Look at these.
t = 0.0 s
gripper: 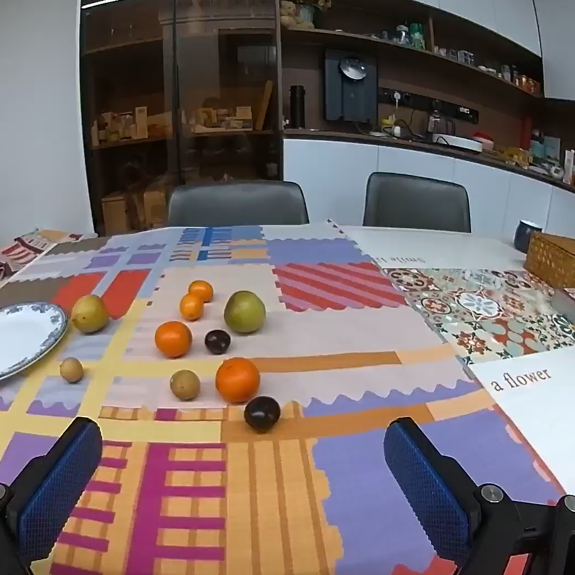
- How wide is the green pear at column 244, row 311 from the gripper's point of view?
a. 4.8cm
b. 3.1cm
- a
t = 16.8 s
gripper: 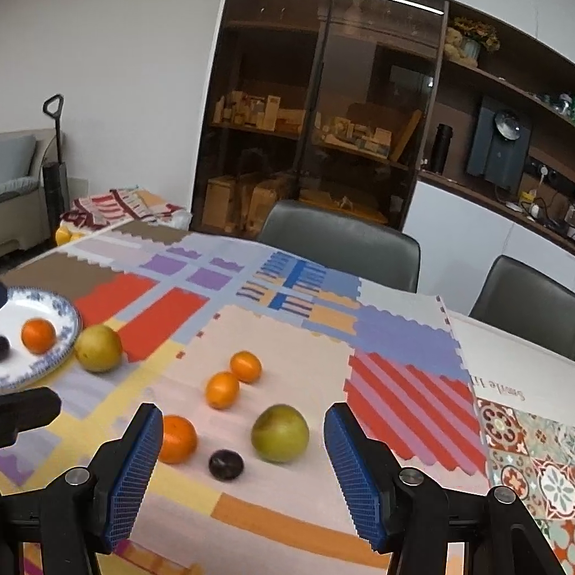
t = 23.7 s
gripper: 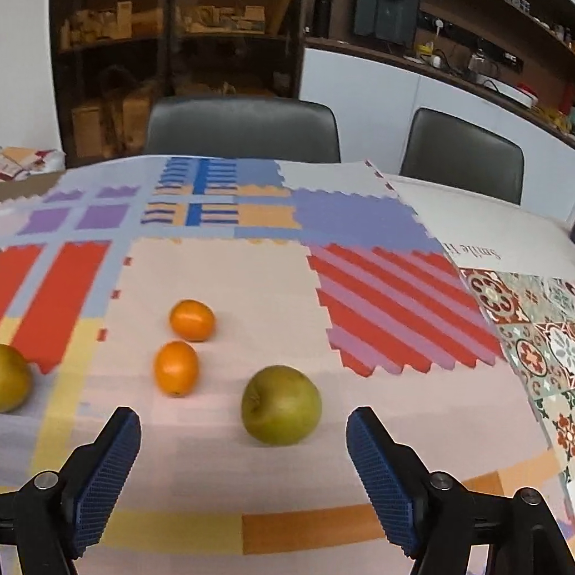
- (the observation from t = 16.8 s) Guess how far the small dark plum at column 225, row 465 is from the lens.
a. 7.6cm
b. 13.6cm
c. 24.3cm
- c
